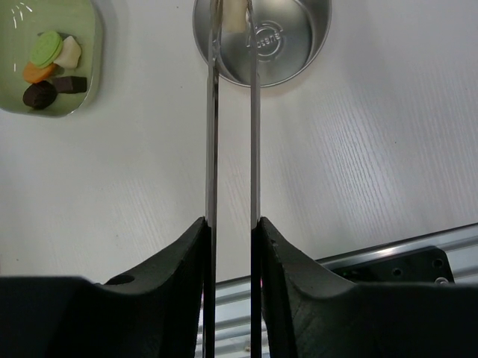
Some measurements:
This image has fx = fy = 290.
1. How far to the left or right of where the gripper is pointing is the light-green rounded-square dish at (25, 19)? Roughly is fine. Answer in a sentence.
The left/right gap between the gripper fingers and the light-green rounded-square dish measures 24 centimetres left.
2. How far to the left or right of where the gripper is pointing is the food at (40, 95)? Roughly is fine. Answer in a sentence.
The left/right gap between the gripper fingers and the food at (40, 95) measures 22 centimetres left.
3. How far from the camera would you say the food at (40, 95) is? Roughly is fine. Answer in a sentence.
Along the camera's viewing axis, the food at (40, 95) is 32 centimetres out.
